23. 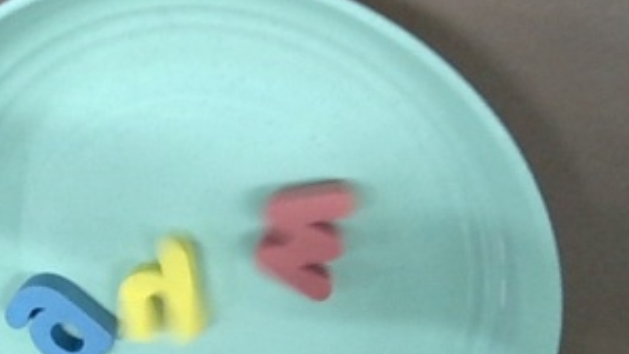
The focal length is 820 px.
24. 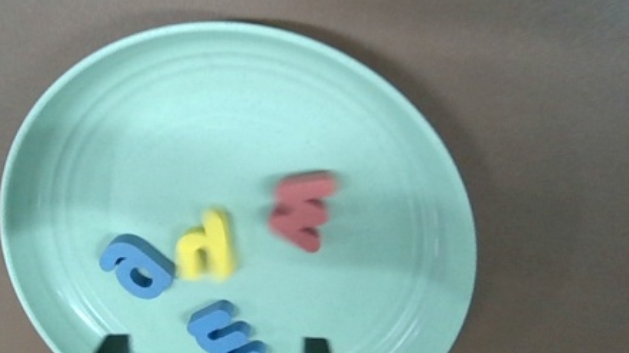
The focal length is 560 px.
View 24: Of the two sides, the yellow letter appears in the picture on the left.
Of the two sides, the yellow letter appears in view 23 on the left.
